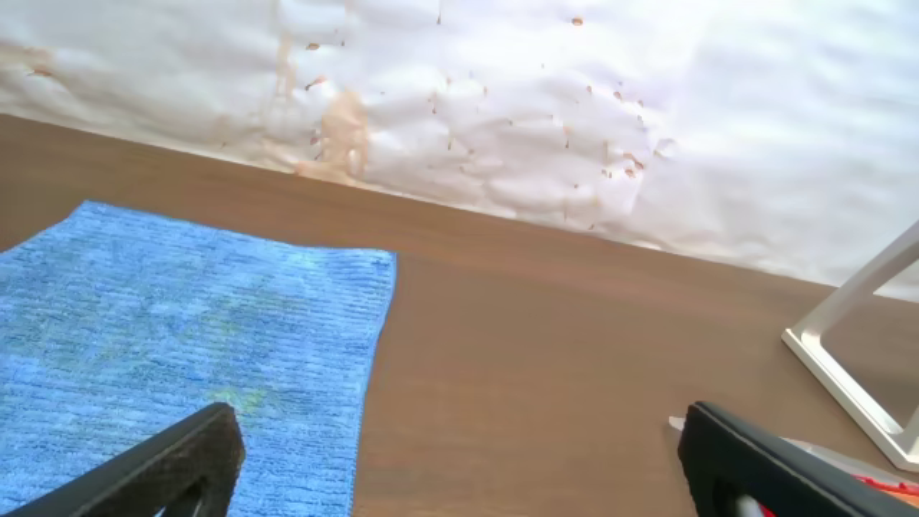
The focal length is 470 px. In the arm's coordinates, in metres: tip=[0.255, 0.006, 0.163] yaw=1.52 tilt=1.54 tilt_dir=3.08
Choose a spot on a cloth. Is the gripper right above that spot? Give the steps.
Cloth: at (144, 345)
Spot straight below the gripper: below the image
Error right in the image ≈ -0.182 m
Error up in the image ≈ 0.163 m
Image right, in the arm's axes = (cos(yaw), sin(yaw)) = (cos(1.52), sin(1.52)) = (0.051, 0.999)
Image up, in the arm's axes = (-sin(yaw), cos(yaw)) = (-0.999, 0.051)
Move = error right × image right + error up × image up = -0.182 × (0.051, 0.999) + 0.163 × (-0.999, 0.051) = (-0.172, -0.174) m
Target = tip + move = (0.255, 0.006) + (-0.172, -0.174) = (0.083, -0.168) m
Distance to move = √((-0.172)² + (-0.174)²) = 0.245 m
Lined up (within 0.02 m)? 0.245 ≥ 0.02, so no
